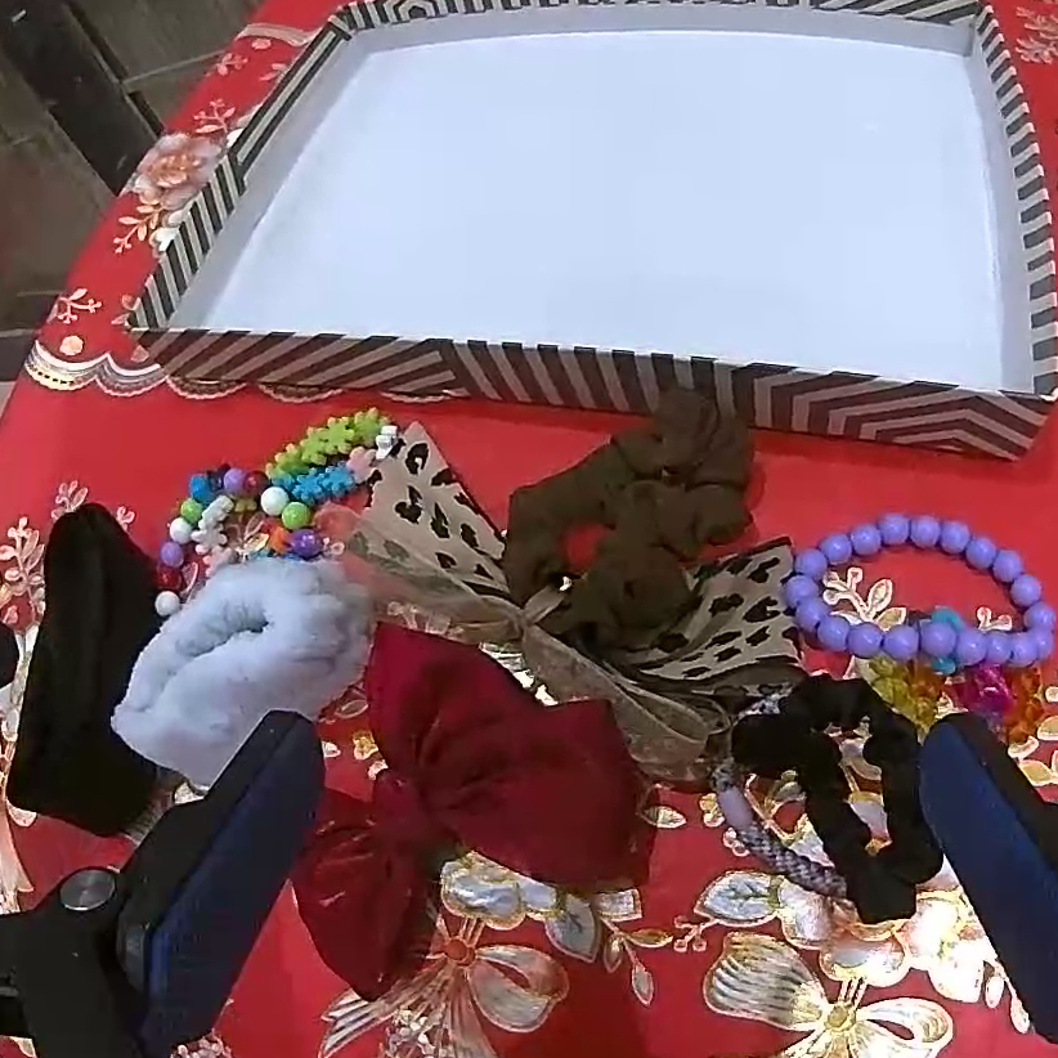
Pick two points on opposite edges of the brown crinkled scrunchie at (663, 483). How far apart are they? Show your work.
Physical size ≈ 5.0 cm
Edge pixels: (593, 453), (689, 604)
Size in the image = √((689 - 593)² + (604 - 453)²) = 179 px
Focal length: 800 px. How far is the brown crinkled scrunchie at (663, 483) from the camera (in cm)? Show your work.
Depth = focal length × physical size / size in the image = 800 × 5.0 / 179 = 22.3 cm
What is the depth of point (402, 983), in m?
0.19
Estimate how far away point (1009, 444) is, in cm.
21.5
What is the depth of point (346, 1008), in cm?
18.8
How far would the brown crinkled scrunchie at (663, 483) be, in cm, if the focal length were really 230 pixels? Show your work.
Depth = focal length × physical size / size in the image = 230 × 5.0 / 179 = 6.4 cm
